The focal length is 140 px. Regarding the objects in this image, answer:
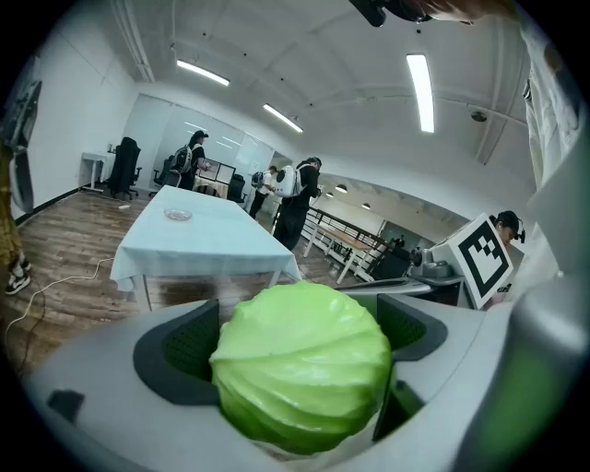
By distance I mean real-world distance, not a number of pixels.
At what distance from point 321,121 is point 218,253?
4798mm

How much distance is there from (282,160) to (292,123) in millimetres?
1378

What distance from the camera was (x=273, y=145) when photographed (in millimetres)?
4251

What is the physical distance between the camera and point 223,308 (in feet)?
3.59

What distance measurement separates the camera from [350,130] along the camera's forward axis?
3519 mm

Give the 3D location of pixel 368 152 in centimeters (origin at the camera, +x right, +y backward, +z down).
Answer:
(198.8, -329.3, -227.4)

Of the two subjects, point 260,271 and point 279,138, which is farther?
point 279,138

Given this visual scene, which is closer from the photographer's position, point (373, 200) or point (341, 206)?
point (373, 200)

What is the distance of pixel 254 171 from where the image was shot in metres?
4.31

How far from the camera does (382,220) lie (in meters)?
3.98

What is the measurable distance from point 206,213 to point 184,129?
3776mm

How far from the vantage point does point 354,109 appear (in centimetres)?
269.8

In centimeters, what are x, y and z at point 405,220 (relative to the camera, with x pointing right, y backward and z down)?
(319.7, -349.4, -40.2)

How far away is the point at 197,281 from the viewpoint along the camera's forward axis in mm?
1216

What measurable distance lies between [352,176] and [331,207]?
166.7cm

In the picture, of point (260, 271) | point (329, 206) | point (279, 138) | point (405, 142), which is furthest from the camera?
point (329, 206)

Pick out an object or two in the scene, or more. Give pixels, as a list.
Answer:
- cabbage [300, 364]

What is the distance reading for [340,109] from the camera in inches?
112.69
